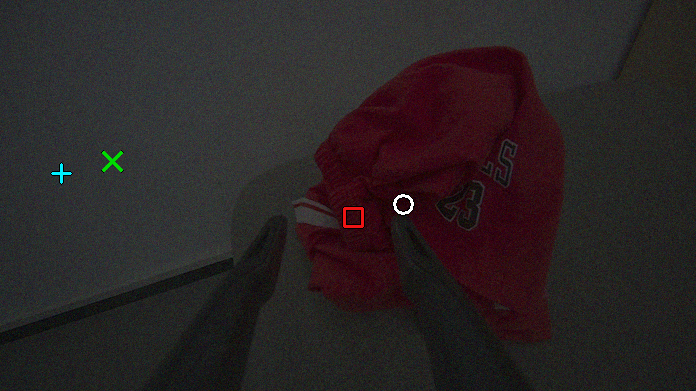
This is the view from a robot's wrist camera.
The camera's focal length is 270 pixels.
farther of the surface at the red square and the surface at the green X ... surface at the green X
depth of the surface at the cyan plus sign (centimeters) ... 44.9
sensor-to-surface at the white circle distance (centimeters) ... 15.7
